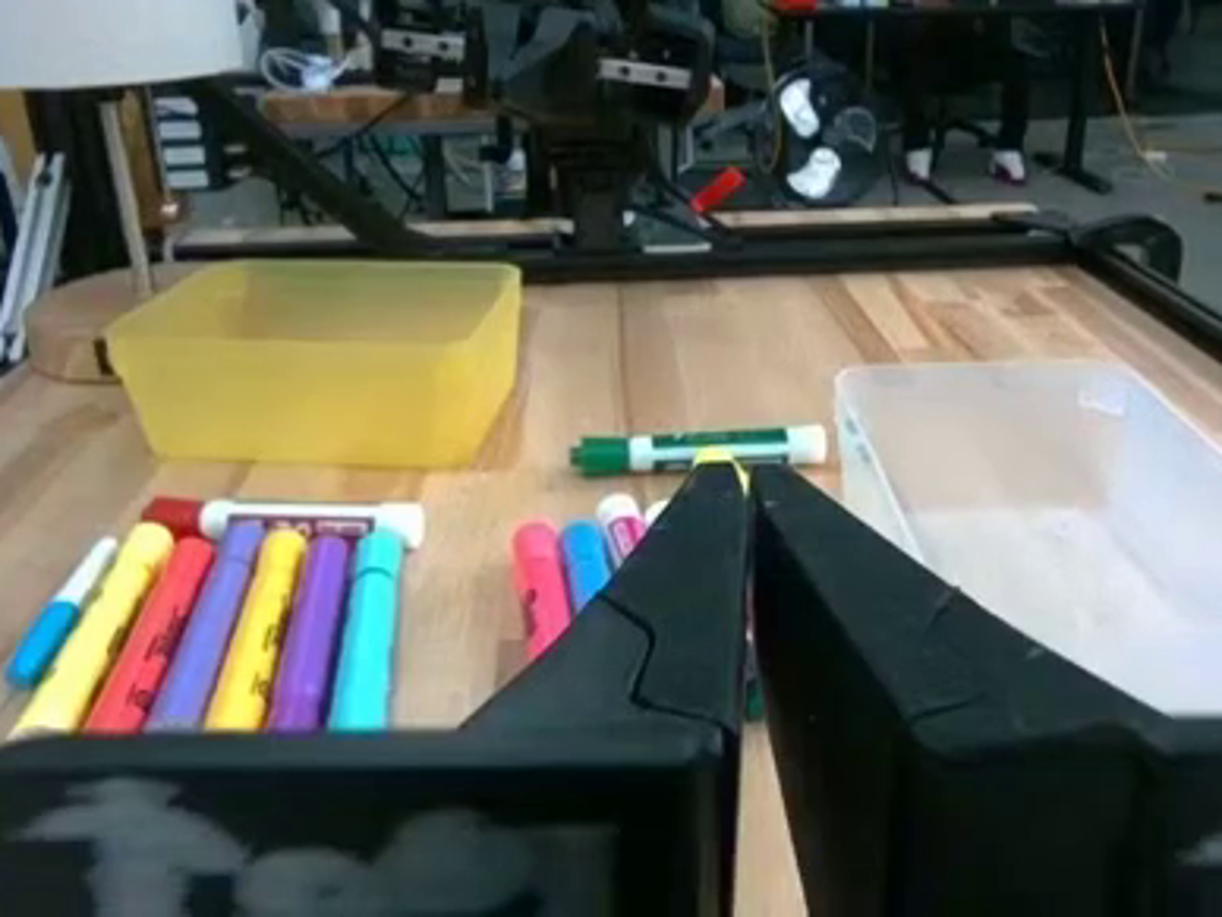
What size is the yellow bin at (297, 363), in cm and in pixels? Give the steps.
True span ≈ 19.2 cm
Edges: (114, 363), (514, 363)
Span in the image = 514 - 114 = 400 px
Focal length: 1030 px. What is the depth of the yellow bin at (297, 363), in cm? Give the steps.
Distance = focal length * true span / span in the image = 1030 * 19.2 / 400 = 49.4 cm
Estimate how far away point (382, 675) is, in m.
0.34
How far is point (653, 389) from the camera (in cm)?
57.6
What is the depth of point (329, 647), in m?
0.35
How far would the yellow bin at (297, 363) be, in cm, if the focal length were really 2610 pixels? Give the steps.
Distance = focal length * true span / span in the image = 2610 * 19.2 / 400 = 125.3 cm
